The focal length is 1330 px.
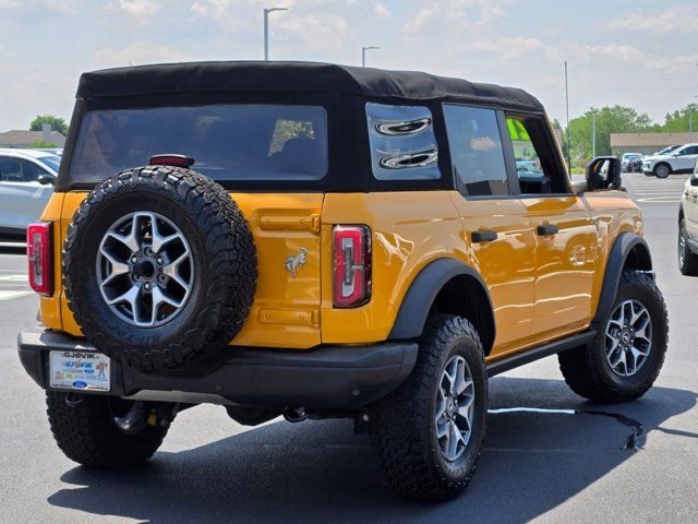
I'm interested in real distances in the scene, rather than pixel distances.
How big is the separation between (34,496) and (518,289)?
2.52m

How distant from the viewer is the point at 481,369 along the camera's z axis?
608cm

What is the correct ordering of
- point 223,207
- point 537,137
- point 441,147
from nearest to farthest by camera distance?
point 223,207 → point 441,147 → point 537,137

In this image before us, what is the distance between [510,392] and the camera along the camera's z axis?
8.55m

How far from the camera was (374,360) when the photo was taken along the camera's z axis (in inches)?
209

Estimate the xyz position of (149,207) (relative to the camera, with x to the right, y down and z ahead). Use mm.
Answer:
(-789, -214, 5285)

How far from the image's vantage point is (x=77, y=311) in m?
5.42

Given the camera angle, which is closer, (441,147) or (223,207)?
(223,207)

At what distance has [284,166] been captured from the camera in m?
5.55

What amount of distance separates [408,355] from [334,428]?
6.94ft

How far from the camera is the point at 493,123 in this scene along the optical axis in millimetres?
6914

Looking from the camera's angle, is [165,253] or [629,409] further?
[629,409]

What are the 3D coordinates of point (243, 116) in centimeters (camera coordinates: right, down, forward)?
(-45, -63, 573)

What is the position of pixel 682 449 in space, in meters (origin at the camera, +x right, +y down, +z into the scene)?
(1.70, 0.95, 6.79)

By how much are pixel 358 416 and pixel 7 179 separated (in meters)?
16.9

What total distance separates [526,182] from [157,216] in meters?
2.63

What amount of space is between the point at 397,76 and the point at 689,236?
1080 centimetres

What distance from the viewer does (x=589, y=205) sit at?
7.70 m

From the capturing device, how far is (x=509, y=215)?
661cm

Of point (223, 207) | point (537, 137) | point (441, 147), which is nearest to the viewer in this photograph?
point (223, 207)

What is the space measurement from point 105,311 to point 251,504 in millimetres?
1098

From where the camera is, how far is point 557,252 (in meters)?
7.11

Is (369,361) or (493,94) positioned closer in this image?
(369,361)
